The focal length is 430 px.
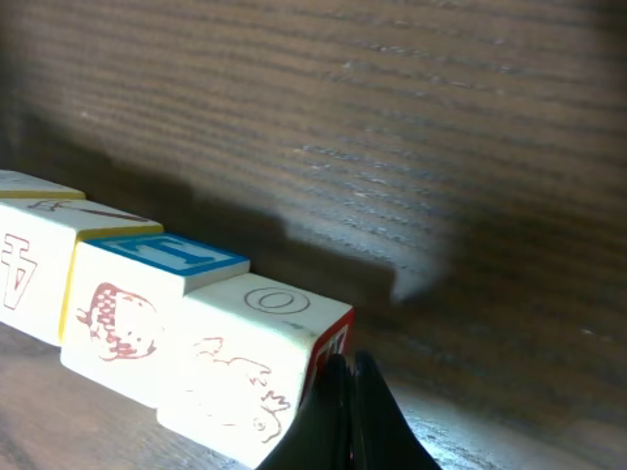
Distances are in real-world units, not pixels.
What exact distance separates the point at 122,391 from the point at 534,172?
10.2cm

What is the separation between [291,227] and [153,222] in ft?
0.134

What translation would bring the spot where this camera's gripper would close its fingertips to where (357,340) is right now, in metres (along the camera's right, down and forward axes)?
(0.005, -0.008, 0.011)

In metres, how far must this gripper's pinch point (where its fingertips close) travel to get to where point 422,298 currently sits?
0.028

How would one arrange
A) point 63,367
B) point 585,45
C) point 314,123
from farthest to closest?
point 63,367
point 314,123
point 585,45

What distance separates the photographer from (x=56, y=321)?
100 mm

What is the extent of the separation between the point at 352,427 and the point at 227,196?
0.225 ft

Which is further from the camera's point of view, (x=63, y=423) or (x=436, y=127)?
(x=63, y=423)

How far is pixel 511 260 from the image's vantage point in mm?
92

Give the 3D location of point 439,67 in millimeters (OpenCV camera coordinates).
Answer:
(29, -38, 95)

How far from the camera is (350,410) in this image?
7.4cm

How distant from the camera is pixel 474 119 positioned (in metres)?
0.093

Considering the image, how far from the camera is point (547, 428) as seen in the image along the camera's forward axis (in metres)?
0.091

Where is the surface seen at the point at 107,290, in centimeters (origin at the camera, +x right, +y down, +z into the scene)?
(-4.5, 1.2, 9.5)

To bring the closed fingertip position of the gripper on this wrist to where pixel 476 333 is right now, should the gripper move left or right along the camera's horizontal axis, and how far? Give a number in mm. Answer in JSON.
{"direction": "right", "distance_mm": 32}

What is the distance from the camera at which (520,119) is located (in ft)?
0.296

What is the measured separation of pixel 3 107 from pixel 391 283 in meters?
0.138

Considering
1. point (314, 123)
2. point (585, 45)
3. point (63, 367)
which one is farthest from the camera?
point (63, 367)

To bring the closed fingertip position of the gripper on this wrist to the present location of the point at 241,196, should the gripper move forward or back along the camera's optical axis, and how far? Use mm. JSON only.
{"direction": "forward", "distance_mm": 20}

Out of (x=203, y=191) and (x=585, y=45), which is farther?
(x=203, y=191)

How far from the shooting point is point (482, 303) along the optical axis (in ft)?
0.311

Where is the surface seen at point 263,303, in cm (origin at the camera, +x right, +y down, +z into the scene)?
(-1.1, 1.5, 9.4)

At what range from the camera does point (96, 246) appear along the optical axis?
0.321ft

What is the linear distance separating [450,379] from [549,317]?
1.05 inches

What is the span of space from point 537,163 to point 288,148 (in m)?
0.059

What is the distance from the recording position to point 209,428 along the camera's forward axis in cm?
8.7
